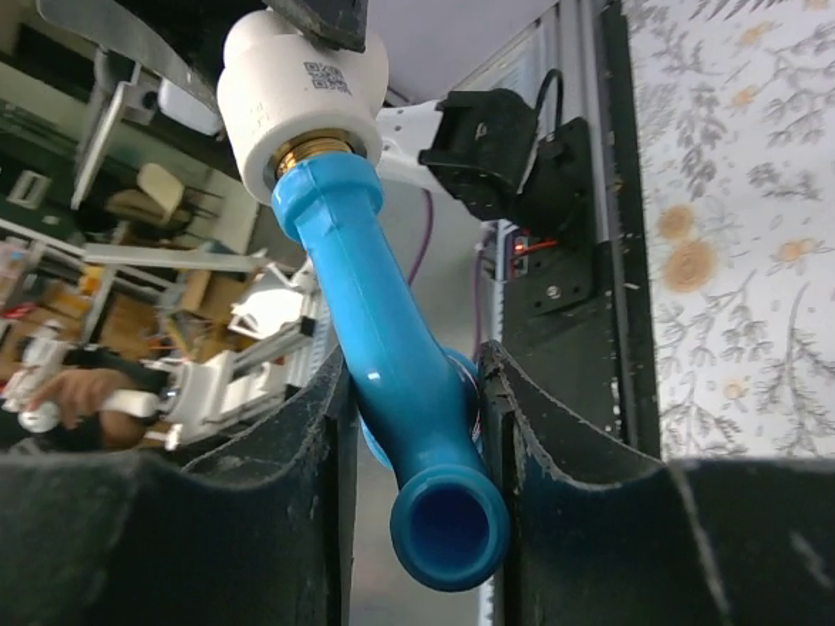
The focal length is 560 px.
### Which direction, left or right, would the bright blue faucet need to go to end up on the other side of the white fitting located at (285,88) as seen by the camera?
Left.

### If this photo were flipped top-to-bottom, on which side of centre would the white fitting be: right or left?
Left.

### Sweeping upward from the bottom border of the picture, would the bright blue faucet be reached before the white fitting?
Yes.

